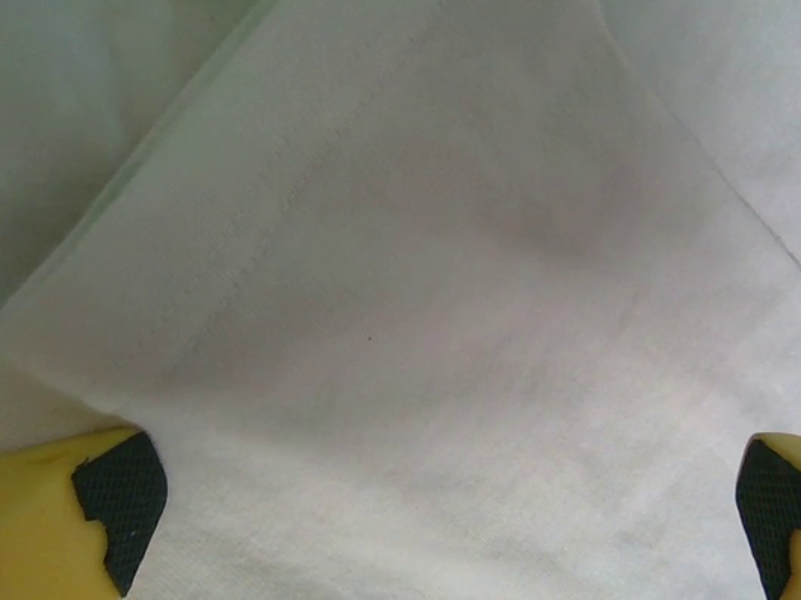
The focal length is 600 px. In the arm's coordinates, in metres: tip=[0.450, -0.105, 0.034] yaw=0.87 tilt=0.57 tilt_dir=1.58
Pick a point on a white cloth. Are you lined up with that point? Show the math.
White cloth: at (442, 319)
Going straight down, the gripper lands at: (395, 415)
Error right in the image ≈ 0.009 m
Error up in the image ≈ 0.018 m
Image right, in the arm's axes = (cos(yaw), sin(yaw)) = (cos(0.87), sin(0.87)) = (0.645, 0.764)
Image up, in the arm's axes = (-sin(yaw), cos(yaw)) = (-0.764, 0.645)
Move = error right · image right + error up · image up = 0.009 · (0.645, 0.764) + 0.018 · (-0.764, 0.645) = (-0.008, 0.018) m
New position = tip + move = (0.450, -0.105) + (-0.008, 0.018) = (0.442, -0.087) m
Length of the move = √((-0.008)² + 0.018²) = 0.01970 m
Lined up (within 0.02 m)? 0.01970 < 0.02, so yes
